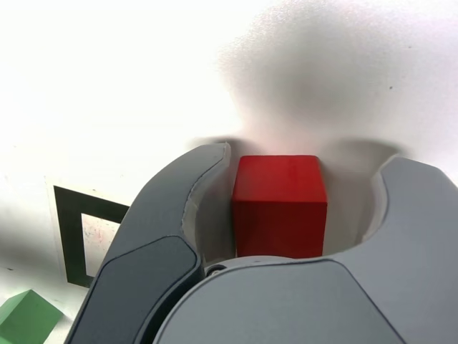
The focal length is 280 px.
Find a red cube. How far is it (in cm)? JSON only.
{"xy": [279, 205], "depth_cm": 11.5}
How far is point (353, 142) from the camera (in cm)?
13.9
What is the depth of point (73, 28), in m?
0.13
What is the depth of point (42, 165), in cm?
17.6
